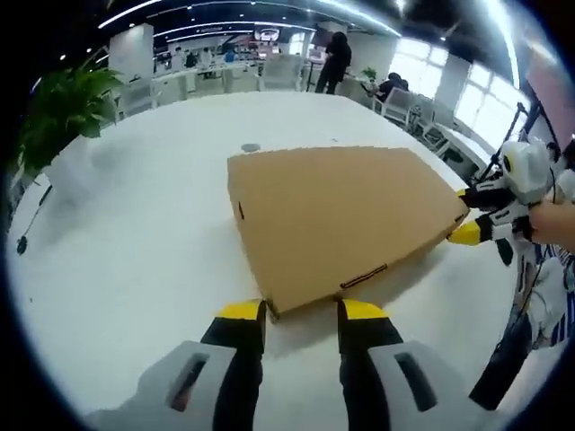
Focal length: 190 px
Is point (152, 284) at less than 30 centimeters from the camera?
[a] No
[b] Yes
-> b
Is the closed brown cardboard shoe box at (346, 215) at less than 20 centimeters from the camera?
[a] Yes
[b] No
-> a
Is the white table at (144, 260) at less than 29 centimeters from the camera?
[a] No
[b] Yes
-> b
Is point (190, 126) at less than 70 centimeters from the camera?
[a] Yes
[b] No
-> a
